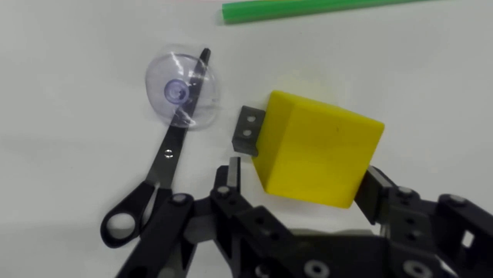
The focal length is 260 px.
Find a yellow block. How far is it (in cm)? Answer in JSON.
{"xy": [317, 142], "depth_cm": 13.3}
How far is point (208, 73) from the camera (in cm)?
16.2
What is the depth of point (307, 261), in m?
0.074
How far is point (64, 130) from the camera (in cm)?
16.2
